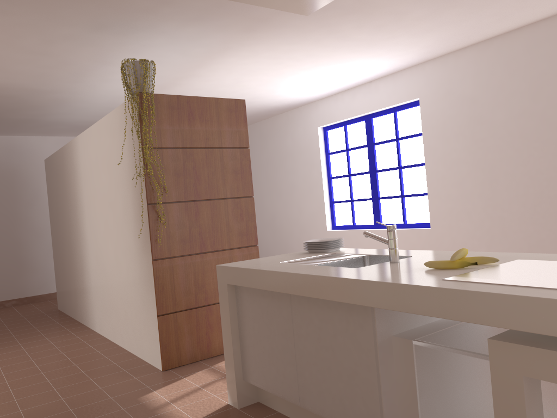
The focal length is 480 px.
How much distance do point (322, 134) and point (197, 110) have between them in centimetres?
326

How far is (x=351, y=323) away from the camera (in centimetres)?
195

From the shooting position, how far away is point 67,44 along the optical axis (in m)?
3.74

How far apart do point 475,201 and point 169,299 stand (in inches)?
123

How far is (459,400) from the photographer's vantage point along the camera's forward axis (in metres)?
1.67

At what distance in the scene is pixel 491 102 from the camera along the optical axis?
4.59m

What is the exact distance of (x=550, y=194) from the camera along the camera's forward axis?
4.21 meters

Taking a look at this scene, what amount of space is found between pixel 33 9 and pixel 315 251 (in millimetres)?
2362

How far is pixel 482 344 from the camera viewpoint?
1.70m

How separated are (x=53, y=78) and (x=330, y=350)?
389 centimetres

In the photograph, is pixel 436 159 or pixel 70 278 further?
pixel 70 278

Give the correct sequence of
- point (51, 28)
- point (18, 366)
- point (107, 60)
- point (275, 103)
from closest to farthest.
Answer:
1. point (51, 28)
2. point (18, 366)
3. point (107, 60)
4. point (275, 103)

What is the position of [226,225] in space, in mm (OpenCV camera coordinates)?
(-413, 126, 3796)

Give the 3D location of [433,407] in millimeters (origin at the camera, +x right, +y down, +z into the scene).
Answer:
(567, 726, 1767)

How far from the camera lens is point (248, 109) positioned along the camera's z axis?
6.79 metres

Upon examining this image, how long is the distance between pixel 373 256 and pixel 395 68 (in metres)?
3.35

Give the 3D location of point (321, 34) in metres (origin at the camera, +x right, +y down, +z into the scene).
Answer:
(0.36, -1.45, 4.01)

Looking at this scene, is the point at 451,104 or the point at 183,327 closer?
the point at 183,327

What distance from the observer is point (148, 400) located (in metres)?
2.93

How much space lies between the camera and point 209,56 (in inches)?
171

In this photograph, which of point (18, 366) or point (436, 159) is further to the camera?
point (436, 159)

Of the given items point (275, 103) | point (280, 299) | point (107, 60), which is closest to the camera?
point (280, 299)

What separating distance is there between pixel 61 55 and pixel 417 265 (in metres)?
3.40
